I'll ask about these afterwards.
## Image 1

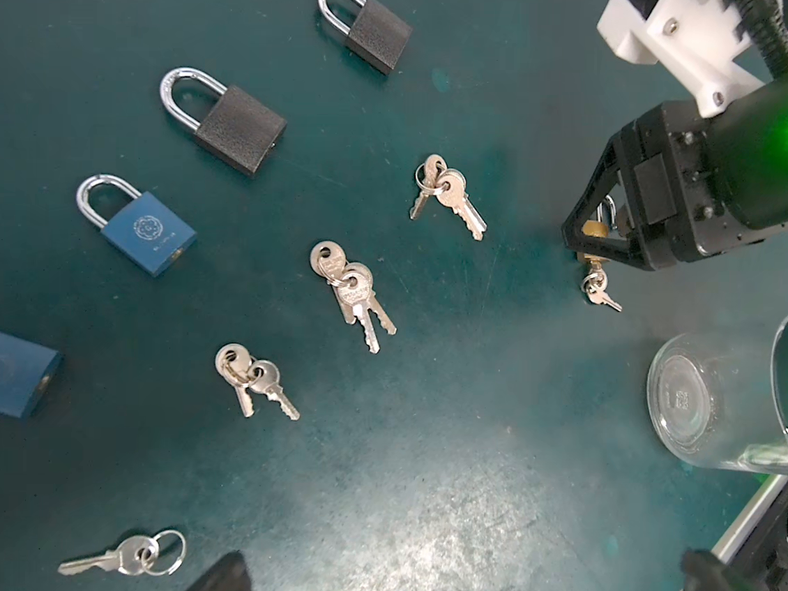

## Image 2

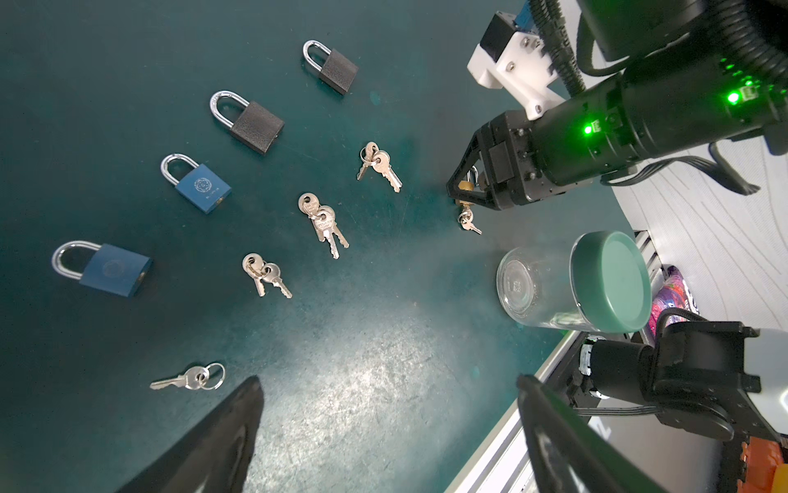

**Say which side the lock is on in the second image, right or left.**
left

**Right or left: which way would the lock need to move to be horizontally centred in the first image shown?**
right

